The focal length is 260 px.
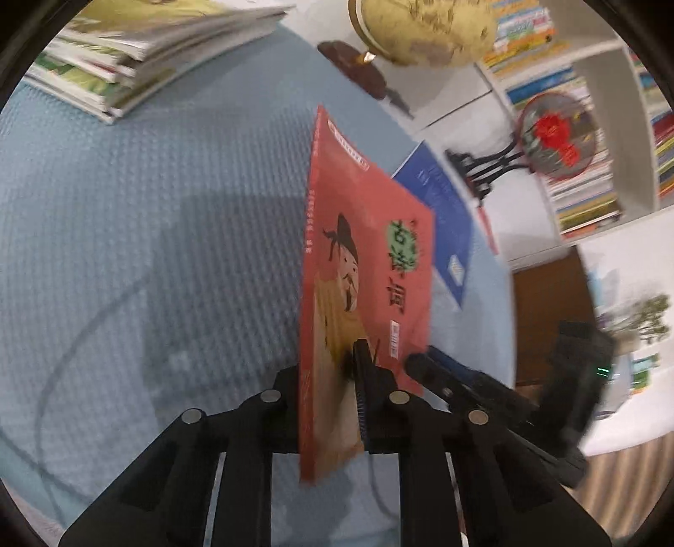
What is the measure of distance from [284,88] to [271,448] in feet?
0.805

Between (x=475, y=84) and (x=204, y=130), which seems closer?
(x=204, y=130)

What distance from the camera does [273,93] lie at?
166 mm

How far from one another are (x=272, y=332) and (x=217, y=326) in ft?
0.094

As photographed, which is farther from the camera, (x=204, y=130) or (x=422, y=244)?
(x=422, y=244)

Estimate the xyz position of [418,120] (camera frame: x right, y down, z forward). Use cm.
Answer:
(16.6, -32.0, 42.4)

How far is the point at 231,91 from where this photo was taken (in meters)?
0.139

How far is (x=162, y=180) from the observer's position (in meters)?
0.102

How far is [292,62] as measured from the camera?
196 millimetres

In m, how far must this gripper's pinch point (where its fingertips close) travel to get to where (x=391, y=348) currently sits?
0.052

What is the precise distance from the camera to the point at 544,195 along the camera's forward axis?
17.73 inches

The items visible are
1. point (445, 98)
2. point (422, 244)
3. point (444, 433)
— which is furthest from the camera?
point (445, 98)

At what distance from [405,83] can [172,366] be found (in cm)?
55.5

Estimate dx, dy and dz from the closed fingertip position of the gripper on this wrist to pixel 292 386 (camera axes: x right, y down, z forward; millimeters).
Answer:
(-15, 2, -44)

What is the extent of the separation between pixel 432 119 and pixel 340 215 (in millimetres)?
461

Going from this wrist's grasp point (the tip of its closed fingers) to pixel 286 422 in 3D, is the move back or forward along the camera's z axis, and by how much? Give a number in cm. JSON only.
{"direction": "back", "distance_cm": 5.9}

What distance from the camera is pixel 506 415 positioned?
4.75 inches

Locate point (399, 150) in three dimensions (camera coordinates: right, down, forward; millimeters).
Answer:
(81, -163, 286)

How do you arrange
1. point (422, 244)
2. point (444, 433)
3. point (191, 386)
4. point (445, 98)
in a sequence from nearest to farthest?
point (444, 433)
point (191, 386)
point (422, 244)
point (445, 98)

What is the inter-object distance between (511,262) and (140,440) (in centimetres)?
86.3

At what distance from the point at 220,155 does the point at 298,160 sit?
2.26 inches

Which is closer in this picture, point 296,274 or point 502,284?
point 296,274

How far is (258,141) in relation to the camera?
14.6 cm

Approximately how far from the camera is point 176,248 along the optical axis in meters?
0.102

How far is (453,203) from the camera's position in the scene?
0.344 metres

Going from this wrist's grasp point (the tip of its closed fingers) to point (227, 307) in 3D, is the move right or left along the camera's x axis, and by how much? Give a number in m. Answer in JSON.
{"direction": "left", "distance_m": 0.050}

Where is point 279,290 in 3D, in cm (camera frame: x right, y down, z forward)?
(-2.9, 0.5, 13.4)
